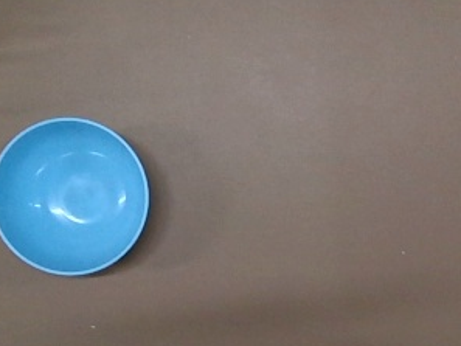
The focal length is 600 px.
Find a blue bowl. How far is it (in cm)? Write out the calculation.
Pixel: (69, 194)
Endpoints: (69, 118), (69, 275)
Span in the image = 275 − 118 = 157 px
True span ≈ 13.5 cm
Distance from the camera = focal length × true span ÷ span in the image = 600 × 13.5 ÷ 157 = 51.6 cm
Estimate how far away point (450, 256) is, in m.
0.57
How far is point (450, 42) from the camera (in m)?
0.57
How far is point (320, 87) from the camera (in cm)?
56.3
